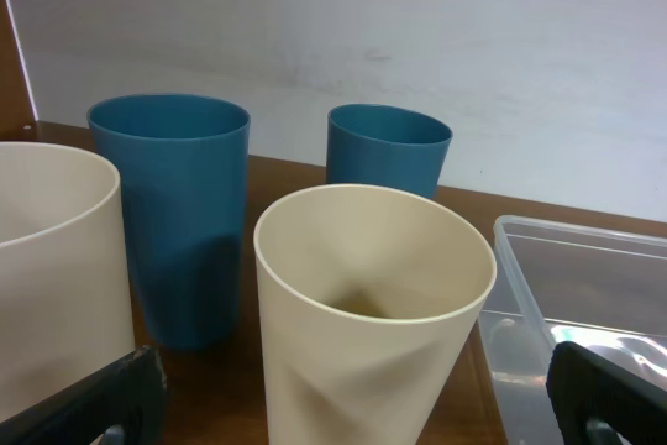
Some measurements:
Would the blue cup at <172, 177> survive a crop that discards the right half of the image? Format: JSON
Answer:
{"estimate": "yes"}
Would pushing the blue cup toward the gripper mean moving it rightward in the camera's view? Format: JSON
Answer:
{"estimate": "yes"}
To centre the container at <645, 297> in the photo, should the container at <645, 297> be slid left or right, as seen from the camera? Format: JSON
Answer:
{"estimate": "left"}
